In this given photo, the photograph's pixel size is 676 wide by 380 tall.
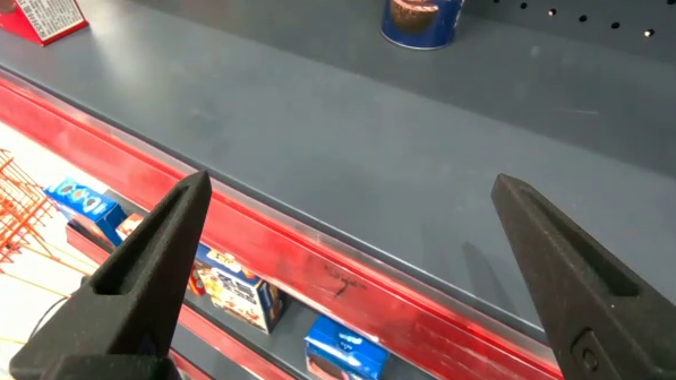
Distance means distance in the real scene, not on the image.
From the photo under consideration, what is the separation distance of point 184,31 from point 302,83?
0.365 feet

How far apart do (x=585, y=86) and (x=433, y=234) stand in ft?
0.533

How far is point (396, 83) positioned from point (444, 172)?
3.11 inches

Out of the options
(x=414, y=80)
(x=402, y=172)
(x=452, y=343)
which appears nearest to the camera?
(x=452, y=343)

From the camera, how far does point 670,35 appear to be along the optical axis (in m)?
0.290

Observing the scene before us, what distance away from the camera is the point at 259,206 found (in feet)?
0.607

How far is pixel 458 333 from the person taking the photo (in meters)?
0.160

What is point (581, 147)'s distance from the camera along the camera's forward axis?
213 mm

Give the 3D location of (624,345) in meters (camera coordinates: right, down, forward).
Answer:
(0.054, 0.029, 0.070)

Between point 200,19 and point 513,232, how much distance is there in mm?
280

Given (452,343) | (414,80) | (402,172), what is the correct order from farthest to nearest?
1. (414,80)
2. (402,172)
3. (452,343)

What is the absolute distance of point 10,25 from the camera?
0.859 ft

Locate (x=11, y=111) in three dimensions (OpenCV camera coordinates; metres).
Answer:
(-0.226, -0.054, 0.249)

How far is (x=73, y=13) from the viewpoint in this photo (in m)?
0.270

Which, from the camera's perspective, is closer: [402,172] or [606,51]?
[402,172]

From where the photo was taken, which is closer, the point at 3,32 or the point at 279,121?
the point at 279,121

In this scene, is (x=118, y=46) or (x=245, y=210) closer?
(x=245, y=210)

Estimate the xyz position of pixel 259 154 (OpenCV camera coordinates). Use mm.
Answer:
(-43, -20, 204)

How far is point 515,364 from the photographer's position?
0.152 meters

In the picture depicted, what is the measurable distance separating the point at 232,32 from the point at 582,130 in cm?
24.6

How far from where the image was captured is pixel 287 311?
1.656 feet

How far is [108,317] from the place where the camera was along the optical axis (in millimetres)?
69

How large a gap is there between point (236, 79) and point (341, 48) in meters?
0.080
